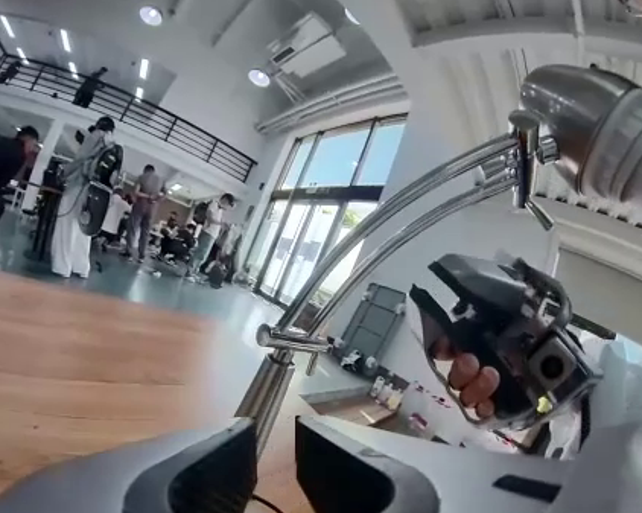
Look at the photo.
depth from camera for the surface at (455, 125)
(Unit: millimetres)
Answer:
3255 mm
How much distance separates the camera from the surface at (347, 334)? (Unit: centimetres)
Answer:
308.0 cm
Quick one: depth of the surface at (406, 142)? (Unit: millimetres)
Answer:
3757 mm
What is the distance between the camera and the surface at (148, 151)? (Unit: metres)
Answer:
4.692 m
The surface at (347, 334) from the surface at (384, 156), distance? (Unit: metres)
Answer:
3.456 m
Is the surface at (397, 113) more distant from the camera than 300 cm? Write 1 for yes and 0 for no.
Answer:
1
